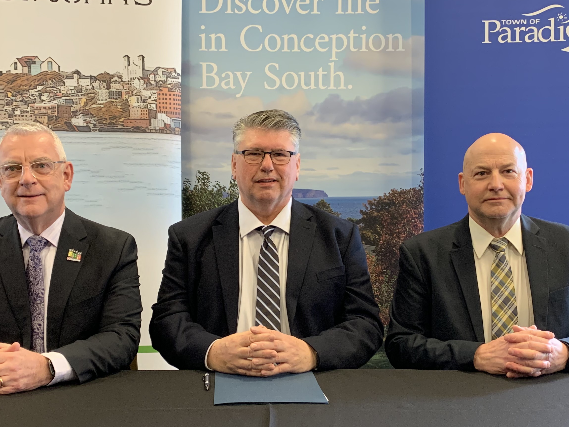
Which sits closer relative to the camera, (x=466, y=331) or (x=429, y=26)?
(x=466, y=331)

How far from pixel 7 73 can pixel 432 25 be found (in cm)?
213

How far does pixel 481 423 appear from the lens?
114cm

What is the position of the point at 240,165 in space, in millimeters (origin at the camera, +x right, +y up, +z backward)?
(-155, 167, -2060)

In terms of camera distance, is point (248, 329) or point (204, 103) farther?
point (204, 103)

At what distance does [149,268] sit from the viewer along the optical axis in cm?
305

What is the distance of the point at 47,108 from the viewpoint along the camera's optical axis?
3.00 m

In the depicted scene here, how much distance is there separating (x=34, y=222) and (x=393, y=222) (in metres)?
2.14

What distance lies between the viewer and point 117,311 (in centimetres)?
180

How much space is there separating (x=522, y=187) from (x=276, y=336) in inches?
40.8

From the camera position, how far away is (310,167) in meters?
3.46

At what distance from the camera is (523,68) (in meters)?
2.85

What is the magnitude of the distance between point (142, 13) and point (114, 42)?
8.2 inches

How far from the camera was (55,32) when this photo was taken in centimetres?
300

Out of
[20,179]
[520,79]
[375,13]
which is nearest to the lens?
[20,179]

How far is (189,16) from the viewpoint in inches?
130

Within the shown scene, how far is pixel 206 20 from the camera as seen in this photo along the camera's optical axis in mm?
3276

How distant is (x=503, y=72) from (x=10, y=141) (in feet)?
7.25

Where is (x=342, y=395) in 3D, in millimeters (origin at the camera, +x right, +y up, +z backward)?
(133, -419, -1313)

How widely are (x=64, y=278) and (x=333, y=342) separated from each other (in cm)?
88

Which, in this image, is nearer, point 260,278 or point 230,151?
point 260,278

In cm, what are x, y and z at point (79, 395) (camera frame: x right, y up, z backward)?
(-48, -42, -131)

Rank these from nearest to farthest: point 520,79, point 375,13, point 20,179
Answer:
point 20,179 → point 520,79 → point 375,13
